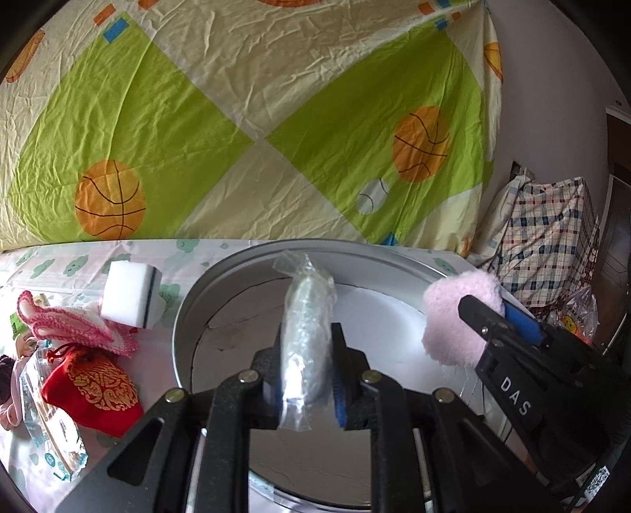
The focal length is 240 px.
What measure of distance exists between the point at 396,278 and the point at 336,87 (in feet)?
0.96

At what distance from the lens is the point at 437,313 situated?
158mm

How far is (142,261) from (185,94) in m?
0.25

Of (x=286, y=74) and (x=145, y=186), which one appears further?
(x=145, y=186)

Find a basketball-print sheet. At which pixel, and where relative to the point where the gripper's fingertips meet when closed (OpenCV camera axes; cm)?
(236, 118), offset (-10.0, -24.6, 14.7)

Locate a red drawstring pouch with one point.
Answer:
[91, 390]

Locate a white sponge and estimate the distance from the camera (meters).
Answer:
(130, 296), 0.166 meters

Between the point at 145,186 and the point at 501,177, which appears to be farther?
the point at 501,177

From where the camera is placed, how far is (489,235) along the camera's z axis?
500 mm

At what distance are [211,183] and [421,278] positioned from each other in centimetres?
32.4

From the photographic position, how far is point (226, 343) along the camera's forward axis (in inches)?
7.45

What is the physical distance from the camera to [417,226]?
47.1 cm

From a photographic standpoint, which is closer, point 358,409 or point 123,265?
point 358,409

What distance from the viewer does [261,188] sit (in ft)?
1.20

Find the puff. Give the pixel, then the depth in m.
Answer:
[454, 317], 0.145 m

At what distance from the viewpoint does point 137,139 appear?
0.24 m

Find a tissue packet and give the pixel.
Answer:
(51, 434)

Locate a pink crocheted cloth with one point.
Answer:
[71, 327]

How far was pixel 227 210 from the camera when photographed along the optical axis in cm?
37.2

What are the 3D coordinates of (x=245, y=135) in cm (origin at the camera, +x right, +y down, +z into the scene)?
(-9.0, -19.2, 29.8)

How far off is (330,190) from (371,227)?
112mm

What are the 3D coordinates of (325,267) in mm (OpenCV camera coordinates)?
(20, -3, 295)

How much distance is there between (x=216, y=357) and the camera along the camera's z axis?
0.559 ft
